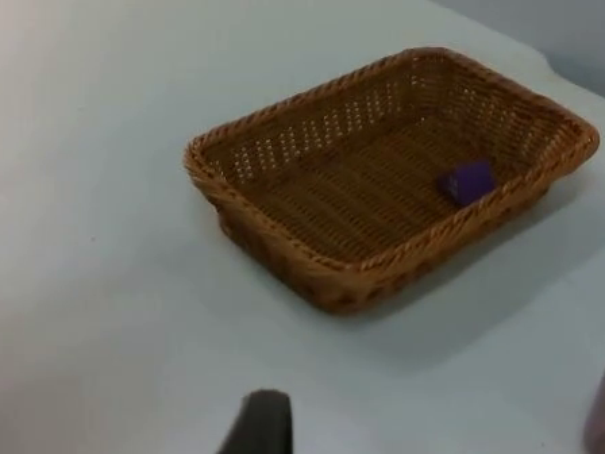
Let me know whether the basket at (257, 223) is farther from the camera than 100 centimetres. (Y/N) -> N
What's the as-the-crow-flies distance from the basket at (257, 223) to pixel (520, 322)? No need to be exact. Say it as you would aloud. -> twenty centimetres
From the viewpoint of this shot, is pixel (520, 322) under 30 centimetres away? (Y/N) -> N
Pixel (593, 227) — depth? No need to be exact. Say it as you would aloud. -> sixty-seven centimetres
